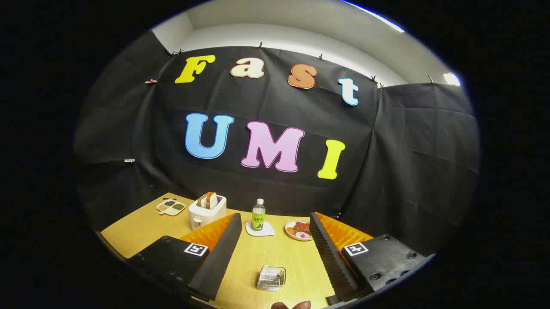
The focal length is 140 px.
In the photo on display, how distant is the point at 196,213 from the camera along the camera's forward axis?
0.464m

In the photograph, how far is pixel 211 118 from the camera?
821 millimetres

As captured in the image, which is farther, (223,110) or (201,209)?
(223,110)

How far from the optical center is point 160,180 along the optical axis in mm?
833

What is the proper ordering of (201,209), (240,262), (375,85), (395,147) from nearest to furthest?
(240,262), (201,209), (395,147), (375,85)

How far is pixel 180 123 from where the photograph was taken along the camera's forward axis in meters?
0.807

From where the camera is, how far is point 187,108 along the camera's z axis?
80.0 centimetres

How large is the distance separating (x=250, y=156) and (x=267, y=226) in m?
0.486

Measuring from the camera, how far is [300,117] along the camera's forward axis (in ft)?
2.829

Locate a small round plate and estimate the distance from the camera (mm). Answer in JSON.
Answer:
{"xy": [299, 229], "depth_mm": 628}

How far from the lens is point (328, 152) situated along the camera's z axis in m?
0.900

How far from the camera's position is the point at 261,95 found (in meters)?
0.830

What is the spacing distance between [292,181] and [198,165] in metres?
0.641

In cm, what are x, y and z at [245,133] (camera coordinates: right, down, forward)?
(-20.5, -19.0, 84.7)

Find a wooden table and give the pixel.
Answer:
(142, 231)

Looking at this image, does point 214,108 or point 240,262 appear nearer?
point 240,262

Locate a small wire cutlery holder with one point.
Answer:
(271, 277)

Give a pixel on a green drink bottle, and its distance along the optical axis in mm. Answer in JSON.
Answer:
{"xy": [258, 214], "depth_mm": 595}

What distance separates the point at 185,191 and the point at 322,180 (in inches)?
39.25

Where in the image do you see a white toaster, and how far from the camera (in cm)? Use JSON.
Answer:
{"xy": [206, 212], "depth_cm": 48.6}

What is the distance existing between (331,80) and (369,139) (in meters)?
0.605

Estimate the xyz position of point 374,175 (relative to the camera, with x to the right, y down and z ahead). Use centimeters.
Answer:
(72.4, 13.0, 87.7)
